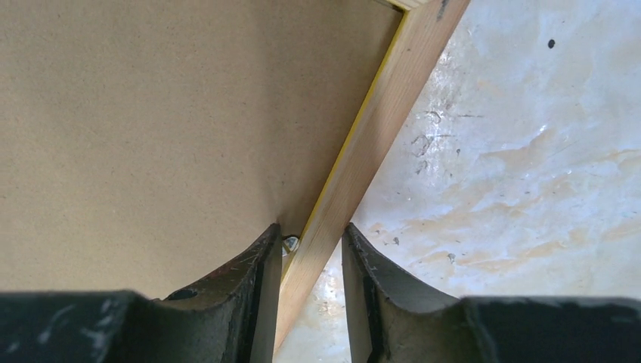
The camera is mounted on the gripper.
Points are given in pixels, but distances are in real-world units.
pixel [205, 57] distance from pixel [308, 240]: 3.0 inches
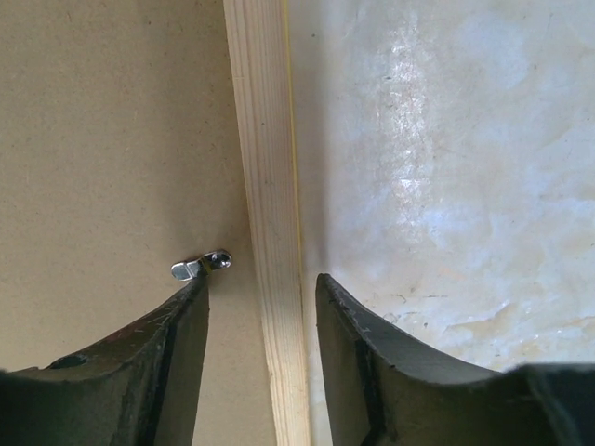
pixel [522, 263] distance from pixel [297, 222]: 3.5 inches
